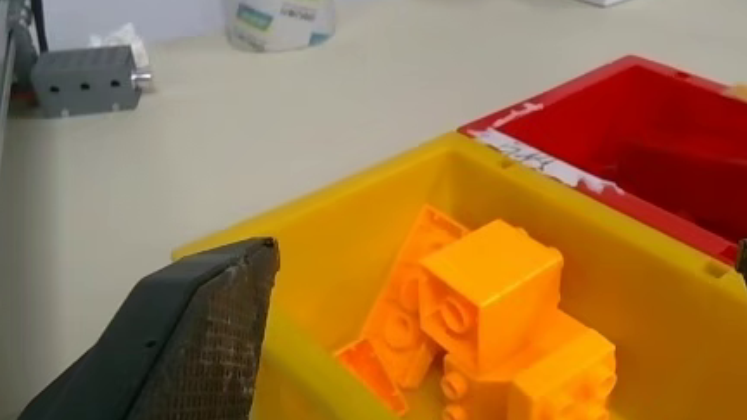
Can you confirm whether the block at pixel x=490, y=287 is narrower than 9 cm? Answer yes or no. Yes.
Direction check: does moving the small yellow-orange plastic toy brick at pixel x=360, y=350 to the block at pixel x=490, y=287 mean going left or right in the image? right
